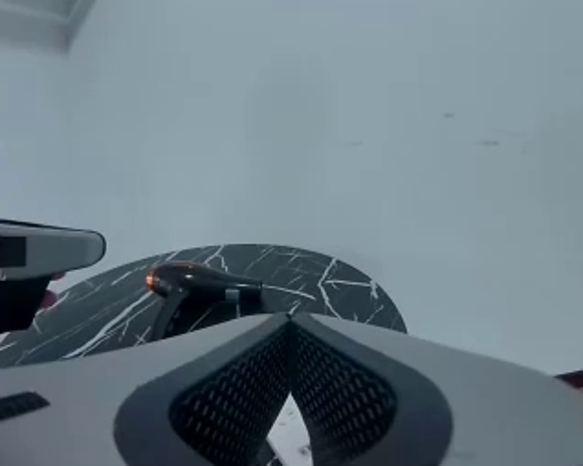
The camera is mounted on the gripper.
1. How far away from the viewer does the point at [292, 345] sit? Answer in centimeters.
The point at [292, 345] appears at a camera distance of 10.9 cm.
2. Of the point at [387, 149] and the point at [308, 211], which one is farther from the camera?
Of the two, the point at [308, 211] and the point at [387, 149], the farther is the point at [308, 211].
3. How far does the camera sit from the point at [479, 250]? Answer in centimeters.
The range from the camera to the point at [479, 250] is 71.2 cm.
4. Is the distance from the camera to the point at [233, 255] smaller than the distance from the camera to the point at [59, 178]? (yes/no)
yes
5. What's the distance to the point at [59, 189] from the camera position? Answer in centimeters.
The image puts the point at [59, 189] at a depth of 104.2 cm.
